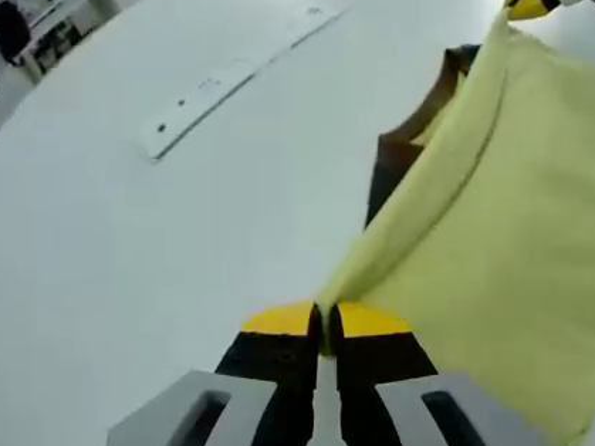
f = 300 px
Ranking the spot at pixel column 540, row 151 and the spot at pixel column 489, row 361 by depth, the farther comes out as the spot at pixel column 540, row 151.
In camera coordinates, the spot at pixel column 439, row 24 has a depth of 25.2 centimetres.
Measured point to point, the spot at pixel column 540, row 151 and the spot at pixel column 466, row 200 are 7.4 centimetres apart.
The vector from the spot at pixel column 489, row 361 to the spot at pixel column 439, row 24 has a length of 32.5 centimetres.
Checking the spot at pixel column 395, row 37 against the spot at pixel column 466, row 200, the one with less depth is the spot at pixel column 466, row 200.
